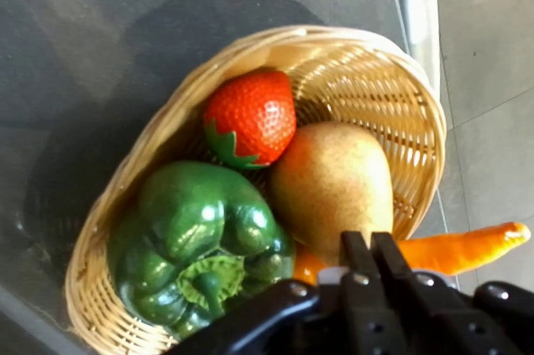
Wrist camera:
Edge to edge, the strawberry spans 4 cm.
In this image, the depth of the strawberry is roughly 19 cm.
